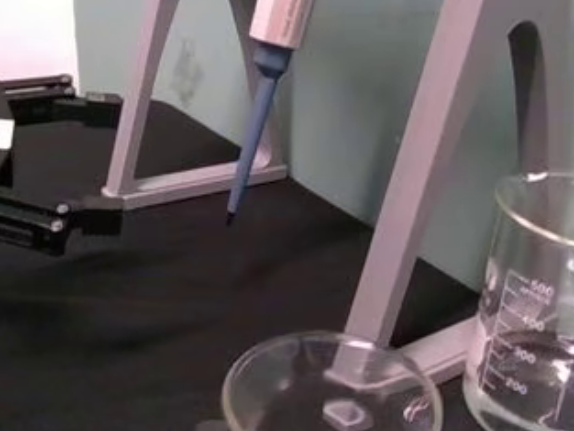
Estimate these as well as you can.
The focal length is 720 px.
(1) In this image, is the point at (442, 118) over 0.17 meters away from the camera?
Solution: Yes
